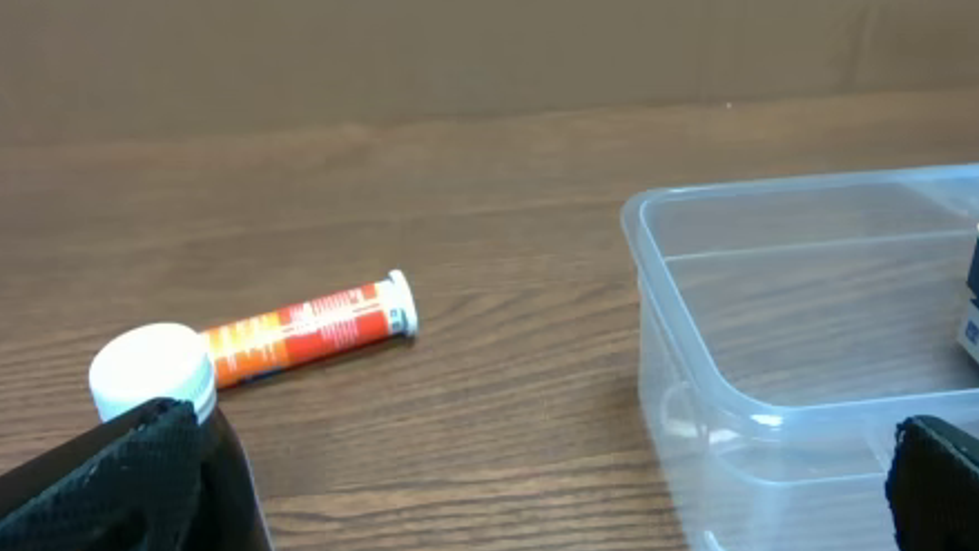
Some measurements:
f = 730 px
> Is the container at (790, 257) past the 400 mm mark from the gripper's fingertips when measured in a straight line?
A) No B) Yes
A)
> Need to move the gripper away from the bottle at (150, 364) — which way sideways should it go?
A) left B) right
B)
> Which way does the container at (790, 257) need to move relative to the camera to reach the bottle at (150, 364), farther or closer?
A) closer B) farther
A)
